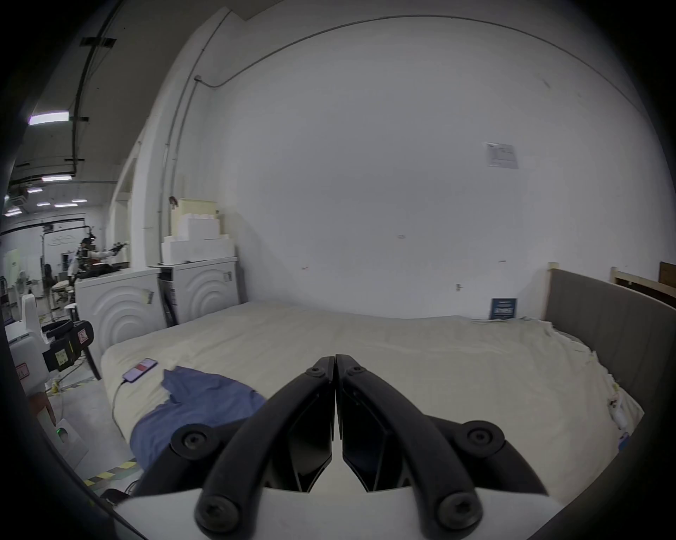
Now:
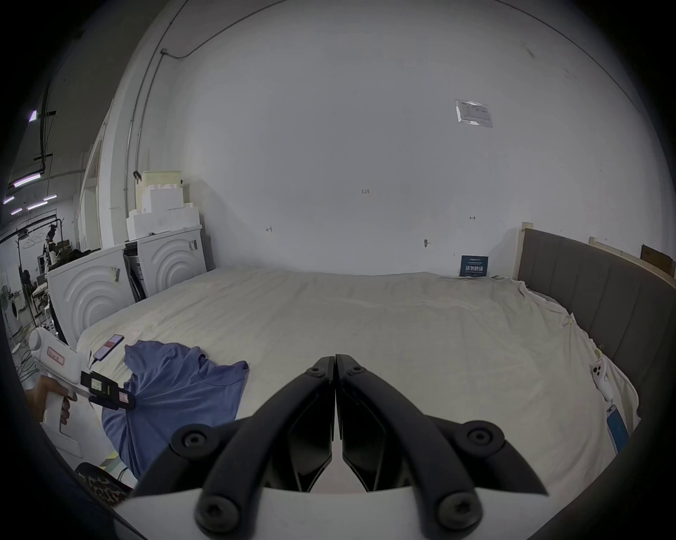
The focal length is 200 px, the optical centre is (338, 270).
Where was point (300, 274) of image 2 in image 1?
[335, 315]
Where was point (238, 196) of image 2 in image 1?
[275, 233]
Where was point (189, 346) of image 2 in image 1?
[233, 379]
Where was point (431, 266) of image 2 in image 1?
[463, 309]
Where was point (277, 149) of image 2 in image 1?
[315, 191]
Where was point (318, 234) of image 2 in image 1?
[354, 276]
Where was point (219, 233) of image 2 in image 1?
[253, 267]
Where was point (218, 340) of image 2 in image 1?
[261, 379]
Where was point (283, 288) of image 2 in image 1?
[321, 329]
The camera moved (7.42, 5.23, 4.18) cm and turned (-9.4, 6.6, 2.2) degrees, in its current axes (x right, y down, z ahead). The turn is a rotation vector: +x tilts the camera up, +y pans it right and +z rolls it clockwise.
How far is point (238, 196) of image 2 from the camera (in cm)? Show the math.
Same point in image 1: (275, 233)
Lens distortion: too large to triangulate
Depth by eye ~ 126.8 cm
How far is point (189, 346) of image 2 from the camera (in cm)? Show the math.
Same point in image 1: (233, 379)
Lens distortion: too large to triangulate
Depth by eye ~ 47.6 cm
